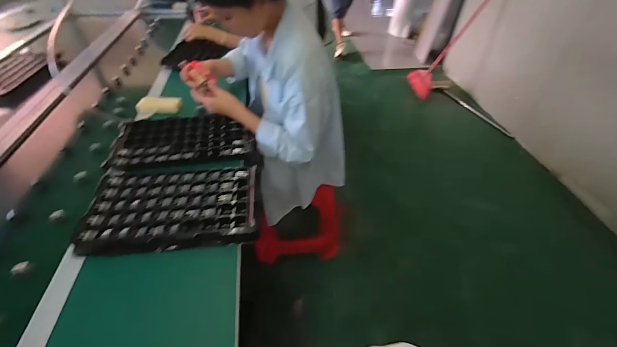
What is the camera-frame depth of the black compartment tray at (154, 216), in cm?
62.5
